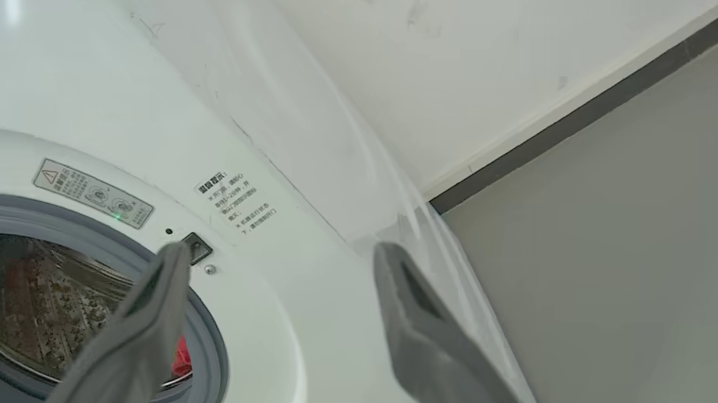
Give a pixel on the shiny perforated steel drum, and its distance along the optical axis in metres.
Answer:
(12,300), 0.645 metres

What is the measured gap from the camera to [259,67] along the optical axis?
401mm

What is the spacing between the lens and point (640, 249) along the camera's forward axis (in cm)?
70.9

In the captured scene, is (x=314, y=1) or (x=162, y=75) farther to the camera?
(x=314, y=1)

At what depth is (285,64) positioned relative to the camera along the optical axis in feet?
1.696

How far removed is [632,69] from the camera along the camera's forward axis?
903 mm

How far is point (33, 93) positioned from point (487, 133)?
32.91 inches

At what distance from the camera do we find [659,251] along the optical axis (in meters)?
0.689

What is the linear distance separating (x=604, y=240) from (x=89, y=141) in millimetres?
725

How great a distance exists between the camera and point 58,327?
684mm

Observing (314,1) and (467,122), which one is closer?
(314,1)

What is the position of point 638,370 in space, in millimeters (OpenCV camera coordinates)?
(323, 199, 588)

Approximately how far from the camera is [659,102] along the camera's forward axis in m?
0.893

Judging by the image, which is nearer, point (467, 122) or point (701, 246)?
point (701, 246)

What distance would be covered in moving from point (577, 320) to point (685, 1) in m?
0.571

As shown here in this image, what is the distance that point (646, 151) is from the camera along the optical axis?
0.834m

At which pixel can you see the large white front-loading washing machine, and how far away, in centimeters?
(50, 65), 24.3 centimeters

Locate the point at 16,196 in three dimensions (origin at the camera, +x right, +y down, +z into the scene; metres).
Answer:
(-0.248, -0.005, 0.301)

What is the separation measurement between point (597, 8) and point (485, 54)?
184mm
